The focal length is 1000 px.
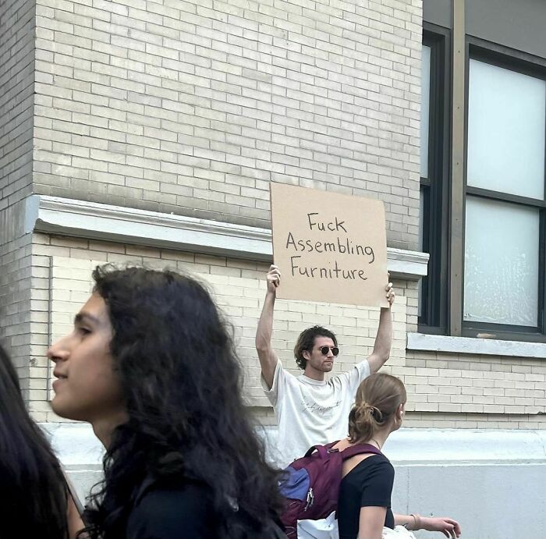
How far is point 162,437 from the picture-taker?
1791 mm

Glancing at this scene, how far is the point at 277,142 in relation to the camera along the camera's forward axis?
7527mm

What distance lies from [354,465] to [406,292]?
4402 millimetres

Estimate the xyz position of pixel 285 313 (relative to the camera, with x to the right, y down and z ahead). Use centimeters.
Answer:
(10, 33, 738)

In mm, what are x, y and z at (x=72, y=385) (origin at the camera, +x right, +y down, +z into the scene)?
(-386, 223, 1915)

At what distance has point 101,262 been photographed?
6547 millimetres

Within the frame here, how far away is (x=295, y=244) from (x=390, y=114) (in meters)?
2.76

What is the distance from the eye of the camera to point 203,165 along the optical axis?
7113 millimetres

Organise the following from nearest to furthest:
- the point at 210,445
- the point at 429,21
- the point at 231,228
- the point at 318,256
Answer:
the point at 210,445 < the point at 318,256 < the point at 231,228 < the point at 429,21

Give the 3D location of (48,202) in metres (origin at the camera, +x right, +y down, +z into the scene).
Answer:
(-1.41, -0.42, 6.29)

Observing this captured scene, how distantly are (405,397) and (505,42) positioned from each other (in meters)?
6.09

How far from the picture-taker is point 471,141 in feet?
30.3

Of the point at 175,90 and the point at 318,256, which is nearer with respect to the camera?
the point at 318,256

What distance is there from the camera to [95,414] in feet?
6.34

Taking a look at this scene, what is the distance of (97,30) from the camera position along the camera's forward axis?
670 cm

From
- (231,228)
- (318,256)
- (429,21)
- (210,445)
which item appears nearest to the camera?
(210,445)

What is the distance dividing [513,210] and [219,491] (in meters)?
8.24

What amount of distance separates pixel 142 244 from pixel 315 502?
313 cm

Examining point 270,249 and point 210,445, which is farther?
point 270,249

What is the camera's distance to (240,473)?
73.3 inches

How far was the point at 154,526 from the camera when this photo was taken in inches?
65.4

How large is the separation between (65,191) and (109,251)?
19.3 inches

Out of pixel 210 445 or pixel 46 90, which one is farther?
pixel 46 90
